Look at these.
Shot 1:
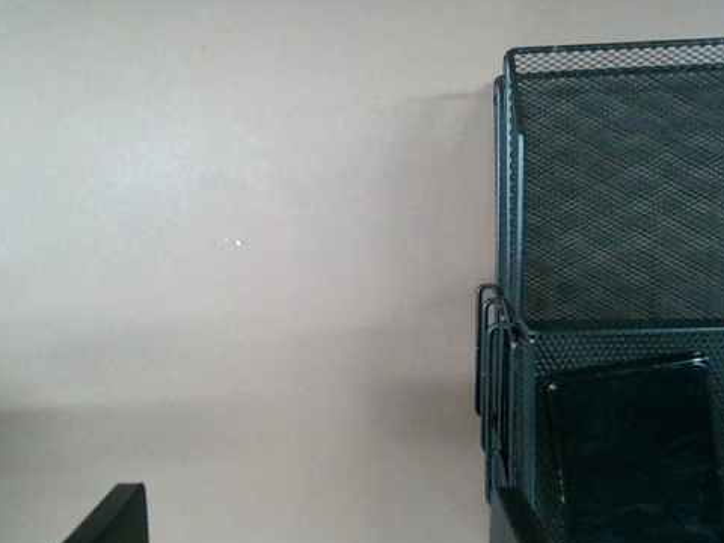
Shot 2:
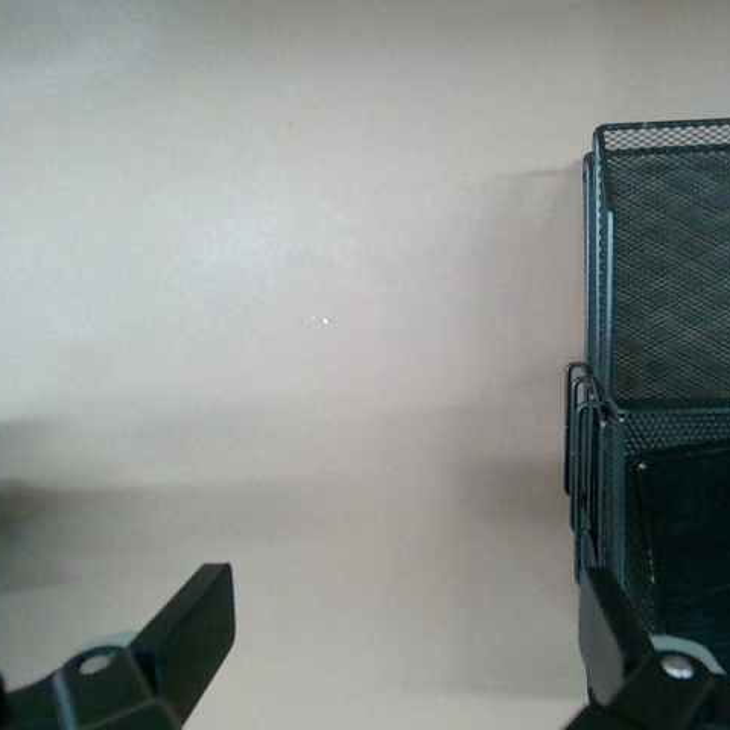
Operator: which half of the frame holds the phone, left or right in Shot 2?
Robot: Right
